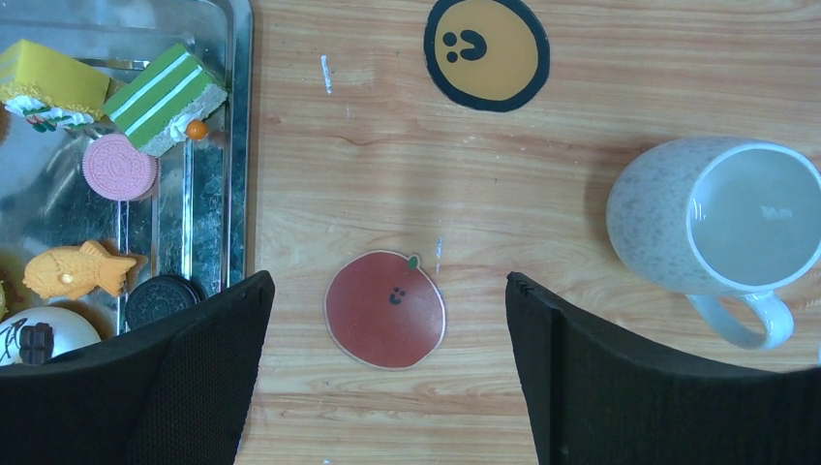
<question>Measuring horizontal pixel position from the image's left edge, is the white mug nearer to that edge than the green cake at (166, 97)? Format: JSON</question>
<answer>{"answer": "no"}</answer>
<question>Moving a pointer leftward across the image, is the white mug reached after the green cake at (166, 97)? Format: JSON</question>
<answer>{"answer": "no"}</answer>
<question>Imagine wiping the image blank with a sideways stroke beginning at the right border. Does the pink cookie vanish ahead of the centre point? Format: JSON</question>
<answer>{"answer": "no"}</answer>
